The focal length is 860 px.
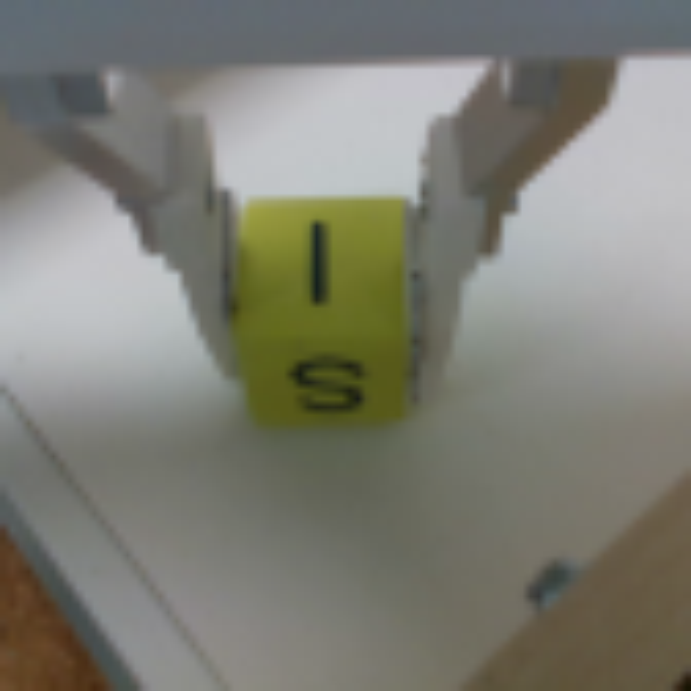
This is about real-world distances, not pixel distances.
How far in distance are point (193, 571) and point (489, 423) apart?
72 millimetres

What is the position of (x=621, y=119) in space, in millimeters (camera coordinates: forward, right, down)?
(236, 72, -62)

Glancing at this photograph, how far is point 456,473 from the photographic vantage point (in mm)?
190

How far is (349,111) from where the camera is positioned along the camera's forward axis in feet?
0.764

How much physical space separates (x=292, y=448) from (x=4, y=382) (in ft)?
0.225

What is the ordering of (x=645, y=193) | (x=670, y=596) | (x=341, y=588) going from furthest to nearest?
1. (x=645, y=193)
2. (x=341, y=588)
3. (x=670, y=596)

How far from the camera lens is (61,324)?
0.208 m

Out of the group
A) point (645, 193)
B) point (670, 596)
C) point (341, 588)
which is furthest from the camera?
point (645, 193)

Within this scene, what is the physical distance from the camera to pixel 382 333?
179 millimetres

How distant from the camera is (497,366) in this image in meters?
0.202

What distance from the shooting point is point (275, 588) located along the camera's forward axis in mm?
179

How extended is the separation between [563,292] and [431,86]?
0.069 metres

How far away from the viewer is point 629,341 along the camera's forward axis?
0.204 metres

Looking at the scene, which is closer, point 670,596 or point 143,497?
point 670,596

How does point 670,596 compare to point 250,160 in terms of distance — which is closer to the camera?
point 670,596

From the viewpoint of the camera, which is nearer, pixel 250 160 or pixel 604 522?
pixel 604 522

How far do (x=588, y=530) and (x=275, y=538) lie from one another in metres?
0.066

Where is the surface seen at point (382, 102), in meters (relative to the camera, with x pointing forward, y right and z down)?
(0.233, 0.008, -0.066)

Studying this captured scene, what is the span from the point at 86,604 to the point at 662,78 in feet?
0.655

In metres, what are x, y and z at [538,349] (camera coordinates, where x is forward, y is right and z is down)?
(0.204, 0.043, 0.001)

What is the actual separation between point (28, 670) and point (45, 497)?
3.5 cm

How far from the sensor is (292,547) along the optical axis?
18.3 cm

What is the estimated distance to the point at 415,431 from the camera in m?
0.194
